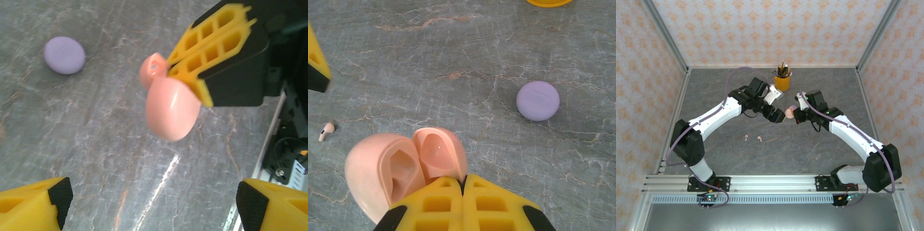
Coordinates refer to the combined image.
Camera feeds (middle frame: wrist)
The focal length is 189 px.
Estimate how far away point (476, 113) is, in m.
0.25
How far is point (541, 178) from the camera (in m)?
0.22
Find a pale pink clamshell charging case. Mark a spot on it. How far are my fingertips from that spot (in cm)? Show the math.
Where the fingertips would meet: pixel (464, 184), depth ≈ 9.3 cm
Pale pink clamshell charging case: pixel (399, 173), depth ≈ 7.8 cm
Forward = object depth − fingertip depth = 7.8 − 9.3 = -1.5 cm
Right of the fingertips ≈ -2.7 cm
Down from the fingertips ≈ -1.0 cm
Total distance = √(forward² + right² + down²) = √((-1.5)² + (-2.7)² + (-1.0)²) = 3.2 cm
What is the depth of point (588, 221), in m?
0.20
